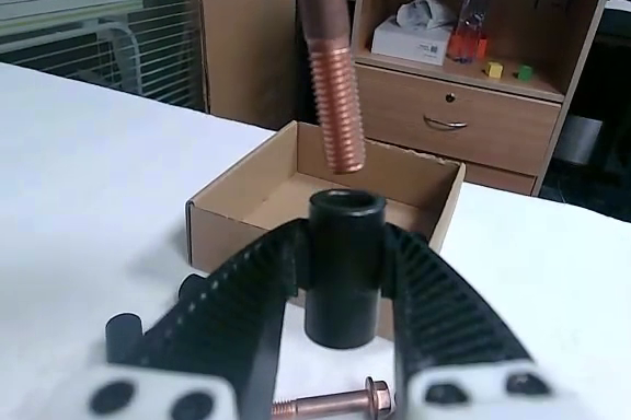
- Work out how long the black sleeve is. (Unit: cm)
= 4.3
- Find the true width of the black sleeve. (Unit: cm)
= 1.9
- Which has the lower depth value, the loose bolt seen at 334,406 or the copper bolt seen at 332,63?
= copper bolt
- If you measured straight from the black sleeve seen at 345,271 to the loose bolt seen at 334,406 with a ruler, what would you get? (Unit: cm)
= 14.4
